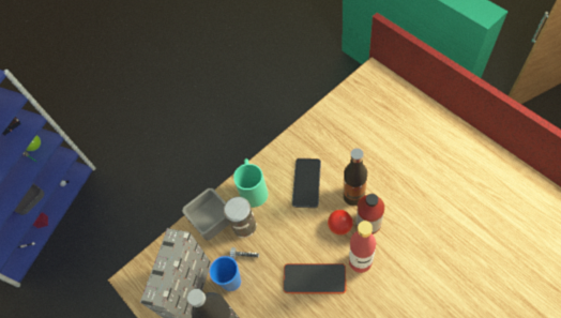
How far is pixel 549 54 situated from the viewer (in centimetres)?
213.1

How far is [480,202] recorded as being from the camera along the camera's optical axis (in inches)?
50.26

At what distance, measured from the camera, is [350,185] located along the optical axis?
121.0 cm

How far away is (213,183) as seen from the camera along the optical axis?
241.1cm

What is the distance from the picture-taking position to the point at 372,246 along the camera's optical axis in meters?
1.090

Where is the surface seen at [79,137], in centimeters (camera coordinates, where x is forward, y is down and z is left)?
(262.9, -11.2, 105.7)

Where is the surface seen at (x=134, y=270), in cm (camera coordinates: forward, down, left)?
(128.4, 28.9, 37.7)

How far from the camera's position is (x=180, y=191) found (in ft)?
7.903

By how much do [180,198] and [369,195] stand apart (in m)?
1.419

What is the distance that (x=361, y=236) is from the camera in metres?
1.042

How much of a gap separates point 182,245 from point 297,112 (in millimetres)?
1588

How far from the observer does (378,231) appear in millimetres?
1266

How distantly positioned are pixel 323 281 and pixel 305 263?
0.208 feet

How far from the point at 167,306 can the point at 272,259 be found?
1.047 feet

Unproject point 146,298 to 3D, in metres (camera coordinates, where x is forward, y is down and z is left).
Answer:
(1.023, 0.288, 0.277)

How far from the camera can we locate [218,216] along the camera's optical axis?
4.367ft

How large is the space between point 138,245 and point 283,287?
126.5 cm
